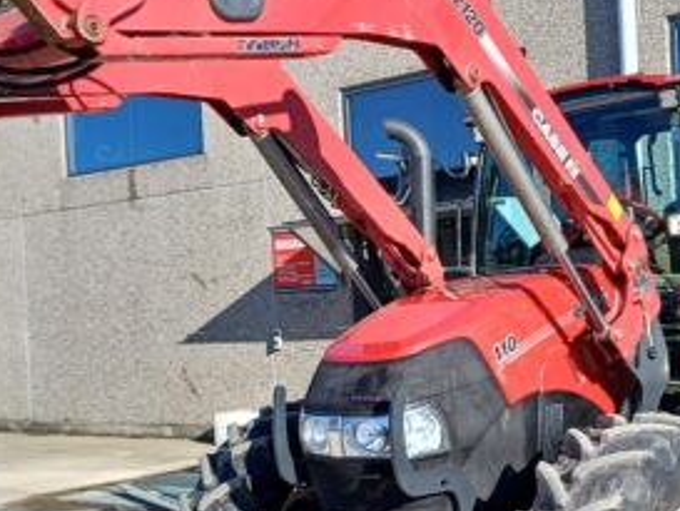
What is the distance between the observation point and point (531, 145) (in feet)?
12.3

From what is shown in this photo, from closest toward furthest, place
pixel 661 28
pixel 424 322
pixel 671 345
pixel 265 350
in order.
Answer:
1. pixel 424 322
2. pixel 671 345
3. pixel 661 28
4. pixel 265 350

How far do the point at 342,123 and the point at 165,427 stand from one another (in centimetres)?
428

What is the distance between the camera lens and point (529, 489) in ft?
12.0

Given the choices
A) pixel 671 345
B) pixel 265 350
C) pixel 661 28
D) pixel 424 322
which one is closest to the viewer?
pixel 424 322

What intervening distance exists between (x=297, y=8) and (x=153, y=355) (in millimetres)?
10146

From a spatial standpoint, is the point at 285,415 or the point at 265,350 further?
the point at 265,350

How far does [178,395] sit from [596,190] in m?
9.58

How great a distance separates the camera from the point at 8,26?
11.0 ft

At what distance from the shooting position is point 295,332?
1154cm

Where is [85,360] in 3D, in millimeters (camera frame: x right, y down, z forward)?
(-3162, 1316, 14059)

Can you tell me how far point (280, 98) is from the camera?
3909 millimetres

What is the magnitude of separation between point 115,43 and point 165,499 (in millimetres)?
5924

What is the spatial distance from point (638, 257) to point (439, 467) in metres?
1.13

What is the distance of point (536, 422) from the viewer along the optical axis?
145 inches

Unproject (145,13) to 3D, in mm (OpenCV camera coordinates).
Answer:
(-539, -672, 3173)

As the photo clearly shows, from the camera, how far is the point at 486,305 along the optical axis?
145 inches

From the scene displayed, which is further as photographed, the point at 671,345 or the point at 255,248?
the point at 255,248

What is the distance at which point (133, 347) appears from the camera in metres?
13.4

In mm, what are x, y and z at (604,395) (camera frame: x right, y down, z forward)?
(953, 503, 3929)

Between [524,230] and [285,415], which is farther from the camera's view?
[524,230]

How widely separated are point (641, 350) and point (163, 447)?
29.9ft

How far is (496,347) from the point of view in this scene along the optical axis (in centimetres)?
356
